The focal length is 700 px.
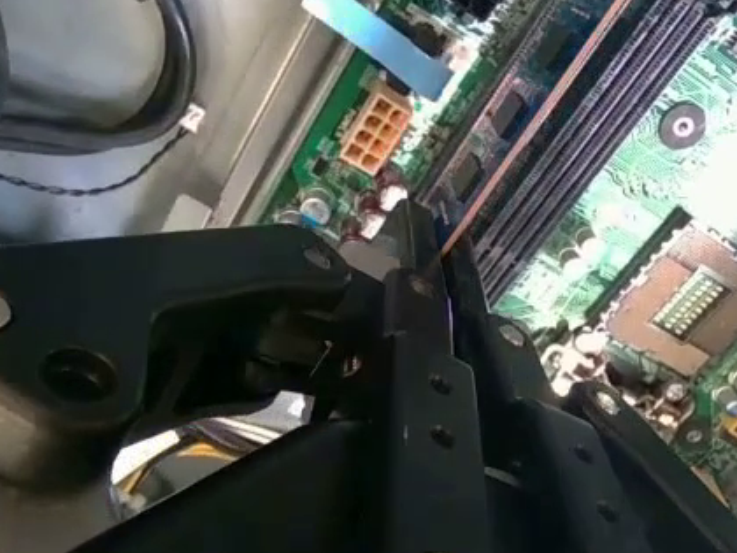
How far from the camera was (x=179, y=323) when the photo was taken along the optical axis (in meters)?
0.088

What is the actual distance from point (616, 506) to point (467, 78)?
4.34 inches

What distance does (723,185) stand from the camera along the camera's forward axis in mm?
178

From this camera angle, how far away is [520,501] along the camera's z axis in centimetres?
8.6

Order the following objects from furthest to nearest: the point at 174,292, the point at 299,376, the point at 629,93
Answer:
1. the point at 629,93
2. the point at 299,376
3. the point at 174,292

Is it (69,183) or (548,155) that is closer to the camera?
(548,155)

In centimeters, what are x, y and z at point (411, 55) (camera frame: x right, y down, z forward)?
(0.9, -4.7, 14.6)

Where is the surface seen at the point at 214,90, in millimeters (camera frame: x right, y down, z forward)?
(-40, -49, 184)

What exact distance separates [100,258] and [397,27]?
10.0 cm

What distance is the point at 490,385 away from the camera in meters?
0.107

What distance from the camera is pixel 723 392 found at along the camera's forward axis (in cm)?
20.9

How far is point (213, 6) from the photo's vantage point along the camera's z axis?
174 millimetres

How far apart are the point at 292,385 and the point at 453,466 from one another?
0.124 feet

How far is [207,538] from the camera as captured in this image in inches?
2.59

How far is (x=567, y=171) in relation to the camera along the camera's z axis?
6.77 inches

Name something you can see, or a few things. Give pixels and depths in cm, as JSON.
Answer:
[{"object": "ram", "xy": [576, 67], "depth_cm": 13.3}]

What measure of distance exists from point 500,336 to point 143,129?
0.113 metres

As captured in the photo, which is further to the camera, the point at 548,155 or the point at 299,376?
the point at 548,155
